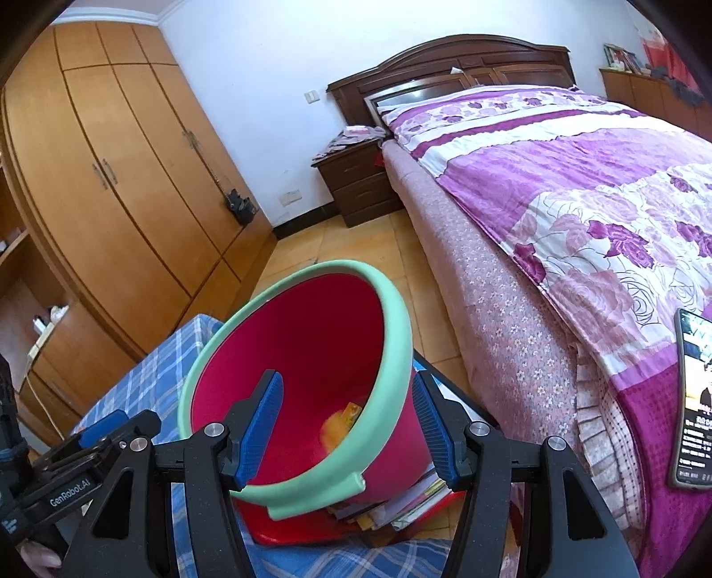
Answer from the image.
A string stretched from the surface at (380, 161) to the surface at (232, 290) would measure 119 centimeters.
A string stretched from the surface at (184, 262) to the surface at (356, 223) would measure 114 centimeters.
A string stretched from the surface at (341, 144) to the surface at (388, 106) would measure 42 centimeters.
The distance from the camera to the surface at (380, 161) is 153 centimeters.
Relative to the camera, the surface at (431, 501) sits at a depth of 33 centimeters.
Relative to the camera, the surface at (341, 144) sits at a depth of 156 centimeters.
